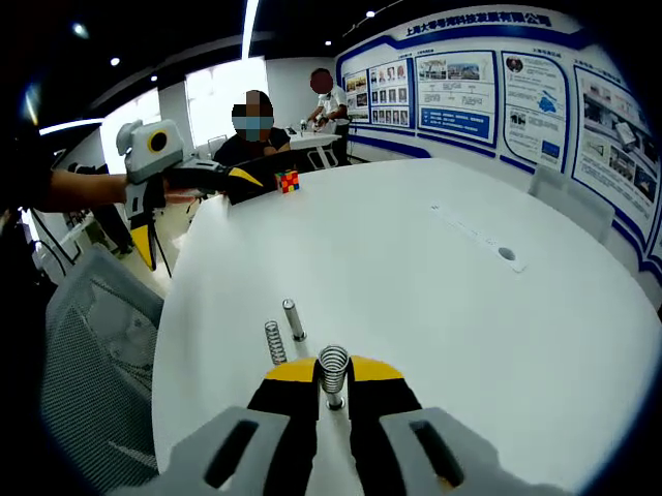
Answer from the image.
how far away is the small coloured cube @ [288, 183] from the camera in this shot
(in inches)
23.9 inches
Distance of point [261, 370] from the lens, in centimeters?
19.7 centimeters
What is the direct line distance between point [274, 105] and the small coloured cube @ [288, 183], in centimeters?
431.9 centimeters
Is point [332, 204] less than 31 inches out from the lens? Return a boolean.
true
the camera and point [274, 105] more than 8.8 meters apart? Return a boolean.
false
